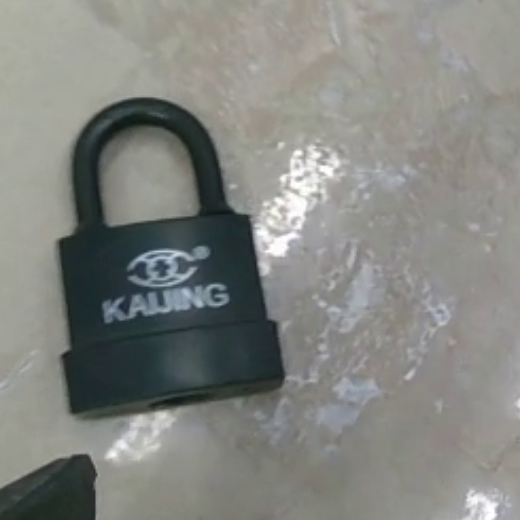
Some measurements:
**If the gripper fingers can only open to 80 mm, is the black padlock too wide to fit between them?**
Nope.

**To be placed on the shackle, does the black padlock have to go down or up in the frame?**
up

